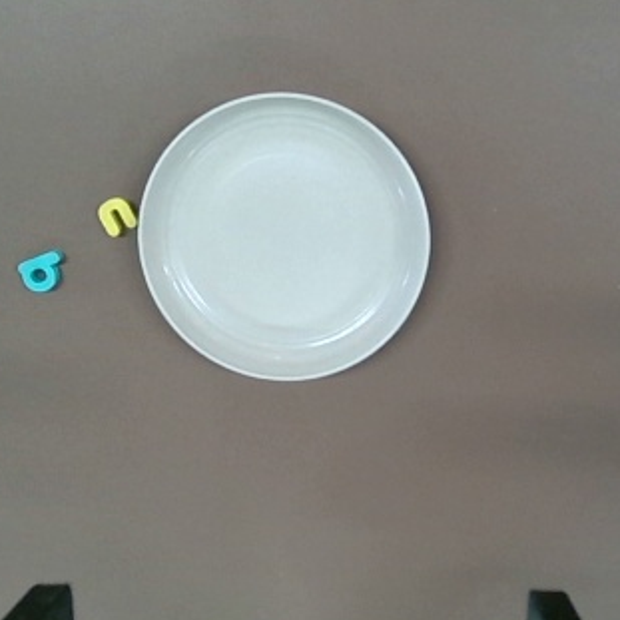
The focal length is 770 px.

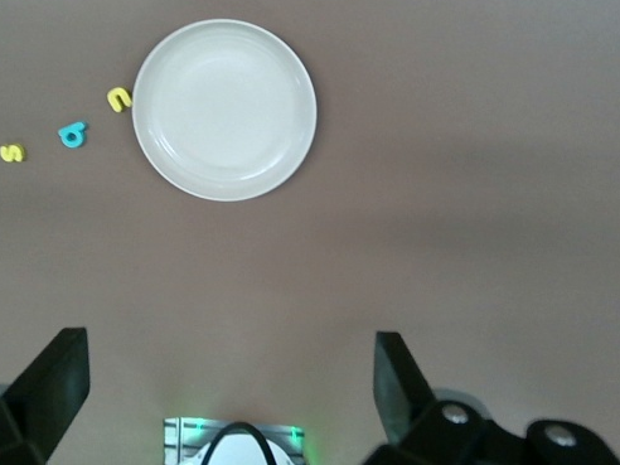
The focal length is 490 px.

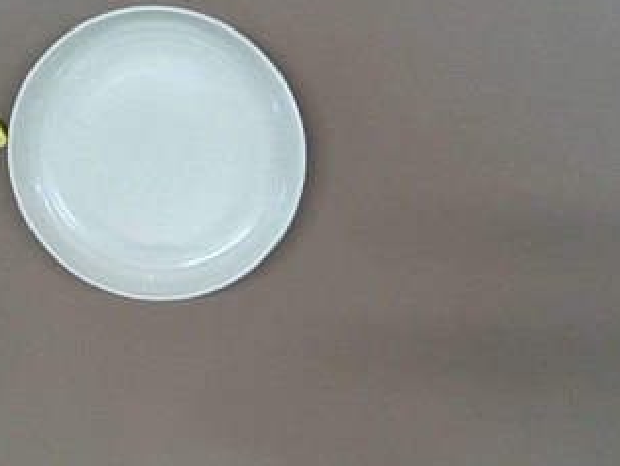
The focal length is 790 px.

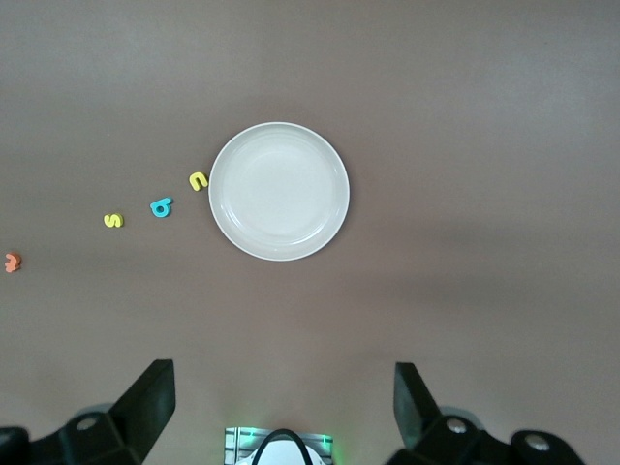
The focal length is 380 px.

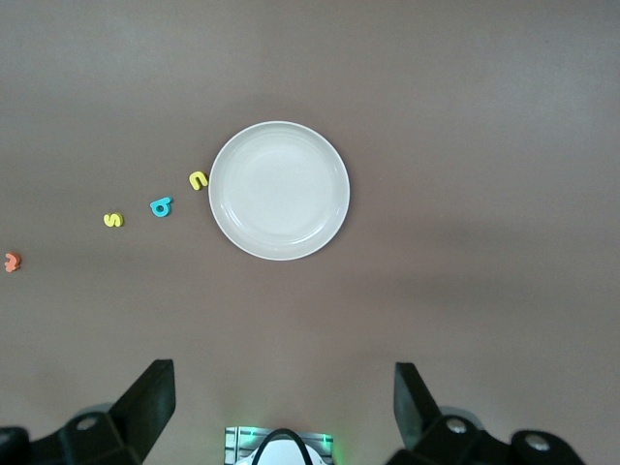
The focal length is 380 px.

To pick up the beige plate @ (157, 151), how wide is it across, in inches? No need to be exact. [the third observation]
8
